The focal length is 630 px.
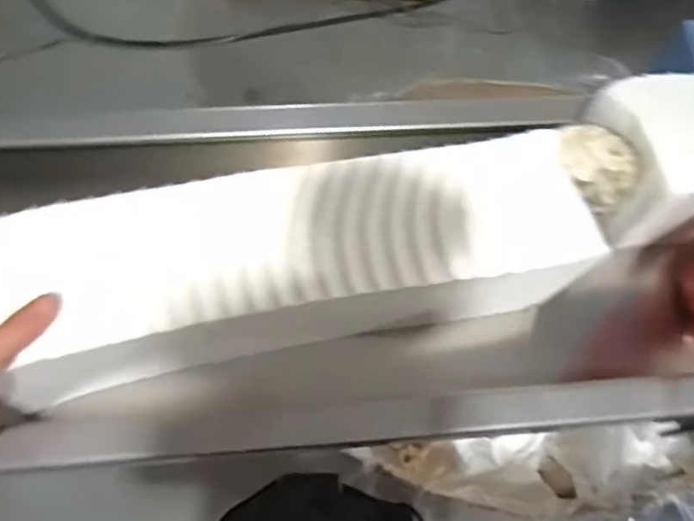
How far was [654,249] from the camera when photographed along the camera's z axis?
603mm

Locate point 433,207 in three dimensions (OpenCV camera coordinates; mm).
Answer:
(65, -40, 474)

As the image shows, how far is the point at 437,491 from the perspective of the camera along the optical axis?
0.710m

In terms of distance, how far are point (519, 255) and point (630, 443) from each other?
1.545 feet

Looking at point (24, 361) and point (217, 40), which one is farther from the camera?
point (217, 40)

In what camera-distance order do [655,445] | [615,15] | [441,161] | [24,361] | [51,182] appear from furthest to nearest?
[615,15] → [655,445] → [51,182] → [441,161] → [24,361]

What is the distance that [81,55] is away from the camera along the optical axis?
1747mm

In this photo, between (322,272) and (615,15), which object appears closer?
(322,272)

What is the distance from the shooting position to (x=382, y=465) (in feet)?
2.337

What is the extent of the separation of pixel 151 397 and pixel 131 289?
15.5cm

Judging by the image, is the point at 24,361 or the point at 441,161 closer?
the point at 24,361

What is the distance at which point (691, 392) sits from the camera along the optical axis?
51.2 centimetres

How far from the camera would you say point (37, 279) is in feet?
1.468

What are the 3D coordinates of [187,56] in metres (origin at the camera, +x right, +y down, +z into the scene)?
(-0.445, -0.569, 1.779)

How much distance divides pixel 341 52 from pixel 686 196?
1.367 metres

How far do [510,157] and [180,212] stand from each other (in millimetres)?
256

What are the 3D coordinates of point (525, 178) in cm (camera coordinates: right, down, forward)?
(13.9, -6.4, 48.7)

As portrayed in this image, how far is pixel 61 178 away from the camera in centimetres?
67.6

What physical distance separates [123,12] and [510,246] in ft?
5.271

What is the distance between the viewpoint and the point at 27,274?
449 mm

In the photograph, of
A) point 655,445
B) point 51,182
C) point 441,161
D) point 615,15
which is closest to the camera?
point 441,161

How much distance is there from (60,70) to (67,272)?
1.514 m

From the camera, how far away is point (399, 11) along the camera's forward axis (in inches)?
69.13
